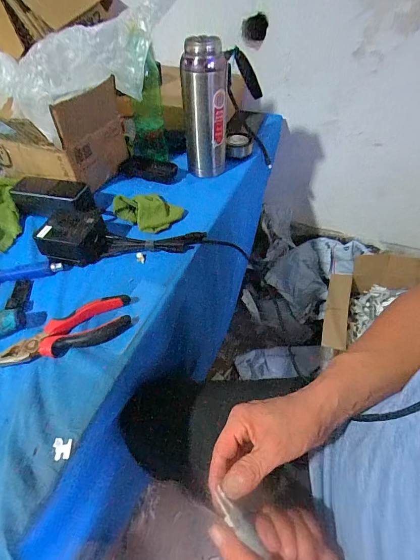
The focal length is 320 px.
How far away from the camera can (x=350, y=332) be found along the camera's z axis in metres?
0.921

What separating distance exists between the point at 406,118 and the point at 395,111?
0.096ft

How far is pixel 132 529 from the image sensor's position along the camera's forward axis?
755mm

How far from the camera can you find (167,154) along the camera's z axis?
654 mm

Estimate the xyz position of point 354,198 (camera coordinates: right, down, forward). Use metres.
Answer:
(0.415, -0.236, 0.912)

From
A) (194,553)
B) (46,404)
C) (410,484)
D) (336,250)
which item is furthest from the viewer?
(336,250)

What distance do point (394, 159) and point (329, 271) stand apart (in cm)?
36.5

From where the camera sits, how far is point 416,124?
2.415 ft

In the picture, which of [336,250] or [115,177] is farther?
[336,250]

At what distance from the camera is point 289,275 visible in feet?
3.373

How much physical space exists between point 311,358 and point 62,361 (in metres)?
0.798

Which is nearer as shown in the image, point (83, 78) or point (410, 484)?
point (410, 484)

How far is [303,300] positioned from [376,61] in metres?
0.644

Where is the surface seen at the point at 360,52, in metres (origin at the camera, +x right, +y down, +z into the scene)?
(0.317, -0.479, 0.667)

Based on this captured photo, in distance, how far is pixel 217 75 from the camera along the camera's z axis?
49.9 cm

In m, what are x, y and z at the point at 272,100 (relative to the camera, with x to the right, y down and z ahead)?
(0.166, -0.480, 0.846)

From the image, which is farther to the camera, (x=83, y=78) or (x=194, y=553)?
(x=194, y=553)

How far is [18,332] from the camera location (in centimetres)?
39.1

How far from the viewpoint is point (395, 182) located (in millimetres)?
851

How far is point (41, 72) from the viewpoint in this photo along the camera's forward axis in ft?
1.757

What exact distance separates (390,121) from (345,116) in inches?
4.06

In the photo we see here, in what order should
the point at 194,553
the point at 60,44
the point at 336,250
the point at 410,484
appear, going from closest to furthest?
the point at 410,484
the point at 60,44
the point at 194,553
the point at 336,250

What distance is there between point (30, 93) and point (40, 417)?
20.42 inches
